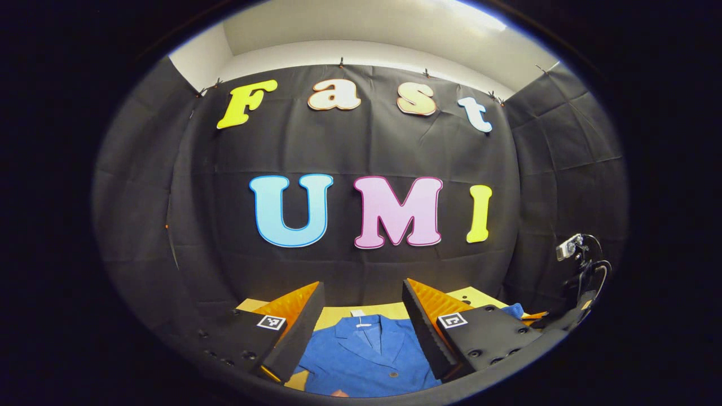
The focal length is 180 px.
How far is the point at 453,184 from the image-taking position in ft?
2.31

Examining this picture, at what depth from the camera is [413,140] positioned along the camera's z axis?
27.32 inches

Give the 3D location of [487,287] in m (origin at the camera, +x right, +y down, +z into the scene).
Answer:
(0.737, 0.534, 0.766)

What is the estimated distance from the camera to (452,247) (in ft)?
2.35

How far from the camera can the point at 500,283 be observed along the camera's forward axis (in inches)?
30.69

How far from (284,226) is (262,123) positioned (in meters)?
0.52

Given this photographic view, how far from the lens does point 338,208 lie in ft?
2.24

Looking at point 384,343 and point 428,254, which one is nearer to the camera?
point 384,343

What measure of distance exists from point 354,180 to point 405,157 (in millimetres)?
236

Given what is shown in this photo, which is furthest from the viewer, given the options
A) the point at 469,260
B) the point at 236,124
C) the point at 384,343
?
the point at 469,260

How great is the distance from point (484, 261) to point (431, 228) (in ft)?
1.41

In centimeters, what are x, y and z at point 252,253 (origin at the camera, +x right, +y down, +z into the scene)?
(-45.7, 22.0, 64.0)

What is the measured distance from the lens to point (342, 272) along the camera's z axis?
27.41 inches

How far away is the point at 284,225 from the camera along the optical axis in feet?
2.15

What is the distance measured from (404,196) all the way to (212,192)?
0.82 m

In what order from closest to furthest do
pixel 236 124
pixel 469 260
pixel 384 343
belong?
pixel 384 343 → pixel 236 124 → pixel 469 260

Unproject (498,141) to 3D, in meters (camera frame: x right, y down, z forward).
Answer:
(0.786, -0.431, 0.746)

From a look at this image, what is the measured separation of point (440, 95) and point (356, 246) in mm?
957

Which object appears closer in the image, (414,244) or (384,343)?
(384,343)

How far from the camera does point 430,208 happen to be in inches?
27.42

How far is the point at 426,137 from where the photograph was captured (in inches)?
27.46

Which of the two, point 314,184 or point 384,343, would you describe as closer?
point 384,343

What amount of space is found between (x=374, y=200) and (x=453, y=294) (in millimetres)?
637
